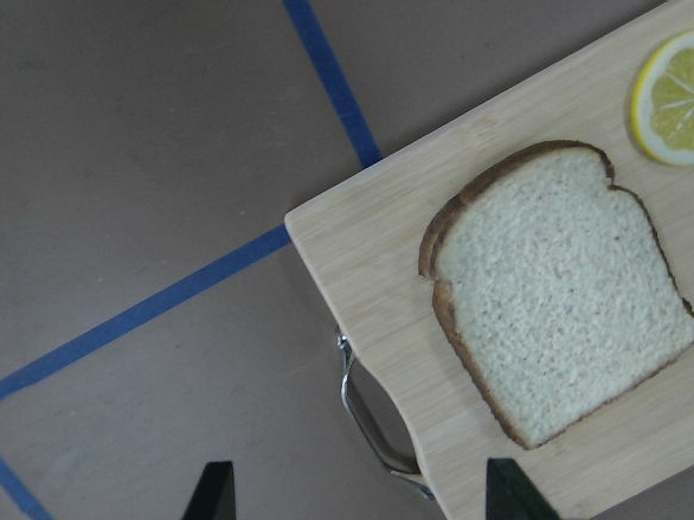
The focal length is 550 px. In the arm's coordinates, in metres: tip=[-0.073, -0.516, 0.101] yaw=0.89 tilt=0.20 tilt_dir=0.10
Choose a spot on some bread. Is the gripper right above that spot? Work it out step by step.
Bread: pixel (560, 310)
Going straight down, the gripper lands at: (306, 339)
Offset right in the picture ≈ 0.118 m
Offset up in the picture ≈ 0.017 m
Picture right, in the arm's axes = (cos(yaw), sin(yaw)) = (cos(0.89), sin(0.89)) = (0.629, 0.777)
Picture up, in the arm's axes = (-sin(yaw), cos(yaw)) = (-0.777, 0.629)
Move = offset right × picture right + offset up × picture up = 0.118 × (0.629, 0.777) + 0.017 × (-0.777, 0.629) = (0.061, 0.102) m
Target = tip + move = (-0.073, -0.516) + (0.061, 0.102) = (-0.012, -0.414) m
Distance to move = √(0.061² + 0.102²) = 0.119 m
Lined up (within 0.02 m)? 0.119 ≥ 0.02, so no
